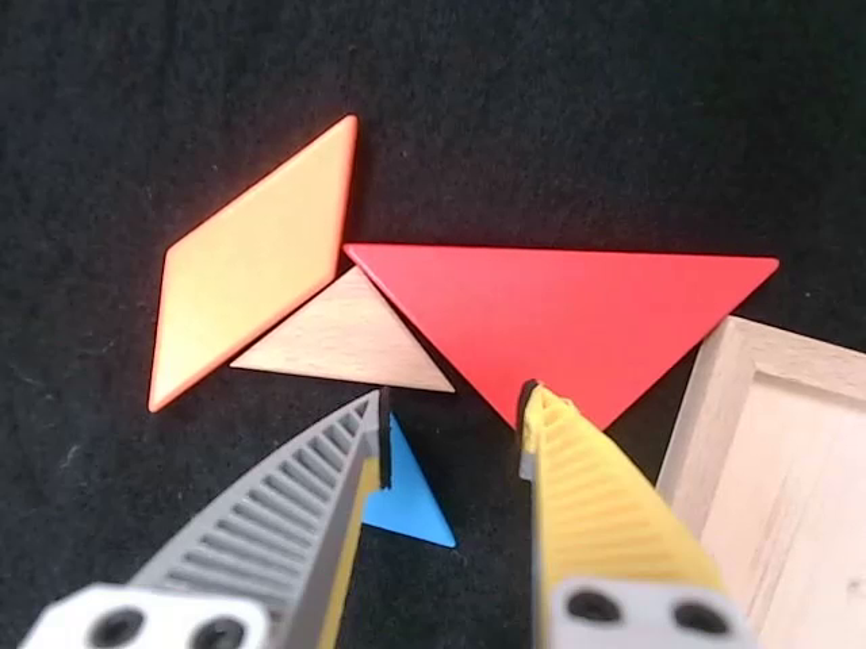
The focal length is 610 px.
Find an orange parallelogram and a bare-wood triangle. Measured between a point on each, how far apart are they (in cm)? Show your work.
Orange parallelogram: pixel (251, 264), depth ≈ 12.7 cm
Bare-wood triangle: pixel (347, 348), depth ≈ 13.1 cm
Gap across the image ≈ 2.6 cm
Depth gap = 13.1 − 12.7 = 0.4 cm
Total distance = √(gap across the image² + depth gap²) = √(2.6² + 0.4²) = 2.6 cm
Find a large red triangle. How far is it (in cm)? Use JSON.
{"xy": [568, 318], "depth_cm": 13.3}
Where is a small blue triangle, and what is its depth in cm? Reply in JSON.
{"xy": [406, 509], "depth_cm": 13.3}
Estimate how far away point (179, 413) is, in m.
0.14
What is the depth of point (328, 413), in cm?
13.9
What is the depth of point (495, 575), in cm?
14.5
